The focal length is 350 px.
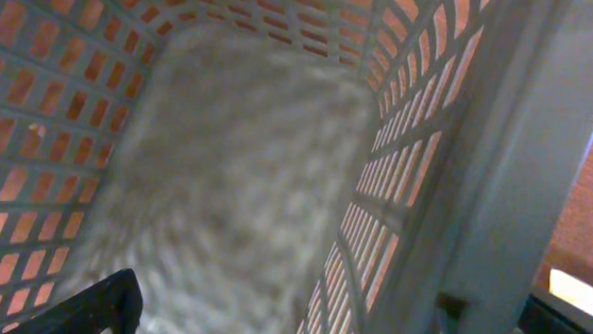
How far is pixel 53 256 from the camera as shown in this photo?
0.300 metres

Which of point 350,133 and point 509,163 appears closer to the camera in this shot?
point 509,163

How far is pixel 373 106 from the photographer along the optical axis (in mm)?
286

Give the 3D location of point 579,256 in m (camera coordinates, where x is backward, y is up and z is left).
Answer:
(-0.312, -0.085, -0.269)

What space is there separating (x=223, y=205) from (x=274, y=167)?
0.181ft

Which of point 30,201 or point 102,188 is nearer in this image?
point 30,201

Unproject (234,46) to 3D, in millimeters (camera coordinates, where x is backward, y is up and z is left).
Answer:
(-310, 108, 55)

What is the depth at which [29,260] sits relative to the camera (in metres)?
0.277

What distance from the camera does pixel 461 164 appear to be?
0.074 metres

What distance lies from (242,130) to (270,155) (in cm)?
3.3

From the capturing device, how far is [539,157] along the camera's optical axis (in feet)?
0.227

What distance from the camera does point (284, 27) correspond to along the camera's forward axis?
0.280 m

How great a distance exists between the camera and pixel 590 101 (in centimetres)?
6.8

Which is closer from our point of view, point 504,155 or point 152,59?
point 504,155

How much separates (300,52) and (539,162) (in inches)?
10.08

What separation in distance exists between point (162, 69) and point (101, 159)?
0.097m

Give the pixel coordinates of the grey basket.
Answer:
(67, 68)

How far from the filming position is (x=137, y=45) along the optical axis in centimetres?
30.3
